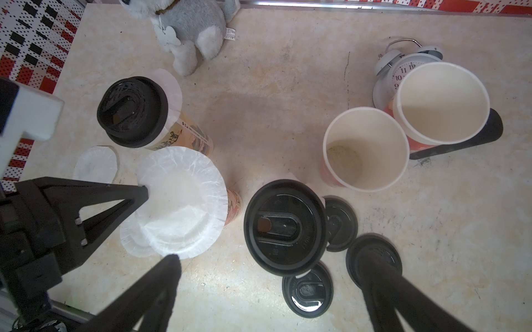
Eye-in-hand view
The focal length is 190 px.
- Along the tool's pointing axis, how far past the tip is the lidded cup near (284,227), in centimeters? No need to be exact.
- It's 8 cm.
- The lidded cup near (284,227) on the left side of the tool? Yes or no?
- No.
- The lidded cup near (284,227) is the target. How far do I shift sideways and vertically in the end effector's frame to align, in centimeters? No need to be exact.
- Move 2 cm to the right and 5 cm down.
